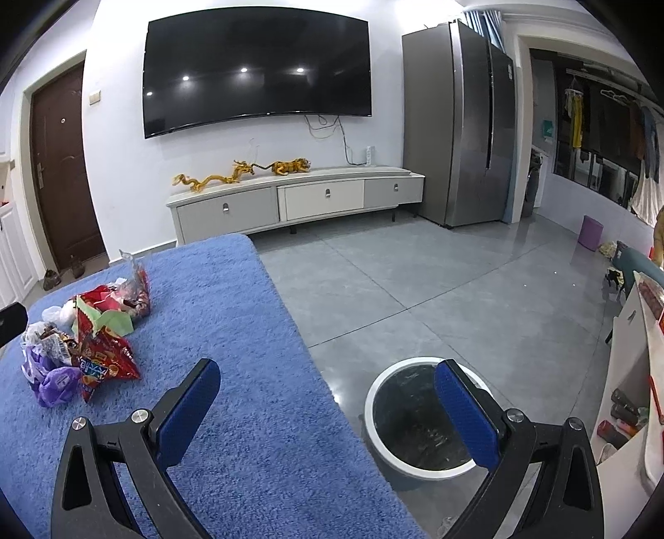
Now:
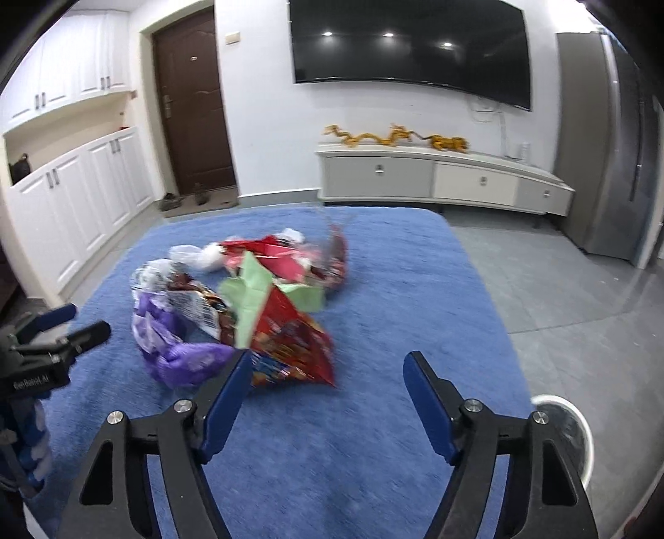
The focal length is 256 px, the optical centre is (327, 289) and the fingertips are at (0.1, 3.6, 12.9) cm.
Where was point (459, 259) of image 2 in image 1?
[249, 265]
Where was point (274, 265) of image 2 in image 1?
[104, 306]
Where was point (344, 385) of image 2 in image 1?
[146, 377]
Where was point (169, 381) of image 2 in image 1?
[48, 400]
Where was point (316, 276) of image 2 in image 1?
[129, 307]
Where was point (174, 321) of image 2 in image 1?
[47, 362]
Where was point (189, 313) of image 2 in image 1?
[55, 353]
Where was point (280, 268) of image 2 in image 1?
[107, 307]
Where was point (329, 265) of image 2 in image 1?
[137, 297]
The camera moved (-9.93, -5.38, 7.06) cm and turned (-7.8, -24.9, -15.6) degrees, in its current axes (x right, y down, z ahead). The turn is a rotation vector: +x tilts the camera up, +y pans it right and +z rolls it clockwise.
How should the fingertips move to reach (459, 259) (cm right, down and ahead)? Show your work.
In image 1: (249, 265)
Lens distortion: too large to triangulate
Depth by eye ≈ 28.6 cm
Right of the camera ≈ 16.4 cm
Down from the camera ≈ -3.7 cm
Offset = (right, down, depth) − fingertips = (16.4, -3.7, 28.6) − (0.1, 3.6, 12.9) = (16.3, -7.3, 15.7) cm
Would closing now pinch that exact spot? no
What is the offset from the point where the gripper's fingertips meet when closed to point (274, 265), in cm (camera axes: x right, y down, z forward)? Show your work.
In image 1: (104, 306)
Lens distortion: too large to triangulate
Depth by eye ≈ 25.4 cm
Right of the camera = (x − centre x) × depth ÷ focal length = (274 − 327) × 25.4 ÷ 256 = -5.3 cm
Down from the camera = (y − centre y) × depth ÷ focal length = (265 − 289) × 25.4 ÷ 256 = -2.4 cm
Offset = (right, down, depth) − fingertips = (-5.3, -2.4, 25.4) − (0.1, 3.6, 12.9) = (-5.4, -6.0, 12.5) cm
Would closing now pinch that exact spot? no
